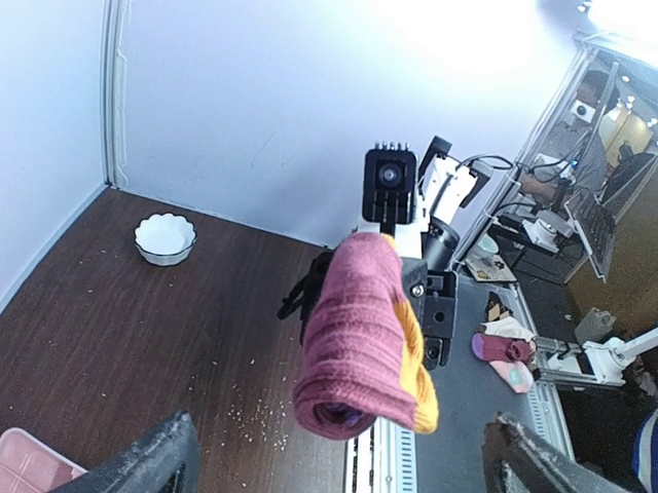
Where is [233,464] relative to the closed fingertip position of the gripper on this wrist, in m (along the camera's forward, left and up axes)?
(0.356, 0.161, -0.266)

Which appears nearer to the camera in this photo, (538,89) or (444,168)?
(444,168)

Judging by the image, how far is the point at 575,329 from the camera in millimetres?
2341

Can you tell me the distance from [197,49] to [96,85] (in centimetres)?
27.3

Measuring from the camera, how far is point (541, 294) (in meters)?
2.533

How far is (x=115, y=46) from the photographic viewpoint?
1.978 ft

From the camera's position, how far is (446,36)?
0.591m

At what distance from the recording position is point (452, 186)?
393 mm

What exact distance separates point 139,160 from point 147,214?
18.0cm

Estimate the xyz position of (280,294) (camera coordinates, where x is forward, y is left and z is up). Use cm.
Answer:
(73.0, 12.4, -8.0)

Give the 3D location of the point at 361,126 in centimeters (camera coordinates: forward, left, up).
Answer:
(74.3, -5.2, 29.3)

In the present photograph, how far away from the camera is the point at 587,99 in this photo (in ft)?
1.928

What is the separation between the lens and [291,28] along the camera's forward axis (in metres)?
0.604

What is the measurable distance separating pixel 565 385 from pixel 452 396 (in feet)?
1.397

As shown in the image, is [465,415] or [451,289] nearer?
[451,289]

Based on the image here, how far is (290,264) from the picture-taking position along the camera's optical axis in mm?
803

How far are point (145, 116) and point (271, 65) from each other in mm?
359

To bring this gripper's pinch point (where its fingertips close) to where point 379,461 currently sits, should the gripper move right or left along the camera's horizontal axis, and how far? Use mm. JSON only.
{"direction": "right", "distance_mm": 70}

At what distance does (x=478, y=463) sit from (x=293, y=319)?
0.476 m

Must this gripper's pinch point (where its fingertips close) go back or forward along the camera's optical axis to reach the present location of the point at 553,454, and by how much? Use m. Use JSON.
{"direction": "back", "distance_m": 0.030}

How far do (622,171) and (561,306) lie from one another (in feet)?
4.085

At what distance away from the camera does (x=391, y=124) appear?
0.734 m

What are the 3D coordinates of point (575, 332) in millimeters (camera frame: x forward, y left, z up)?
(2308, -1916, -609)

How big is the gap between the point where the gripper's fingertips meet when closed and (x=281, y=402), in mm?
512

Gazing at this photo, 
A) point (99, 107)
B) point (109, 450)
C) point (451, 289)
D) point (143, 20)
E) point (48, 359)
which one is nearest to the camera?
point (451, 289)

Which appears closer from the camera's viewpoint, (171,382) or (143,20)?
(171,382)

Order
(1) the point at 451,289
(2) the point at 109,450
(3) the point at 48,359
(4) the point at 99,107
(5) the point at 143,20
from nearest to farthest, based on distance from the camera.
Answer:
(1) the point at 451,289, (2) the point at 109,450, (3) the point at 48,359, (5) the point at 143,20, (4) the point at 99,107
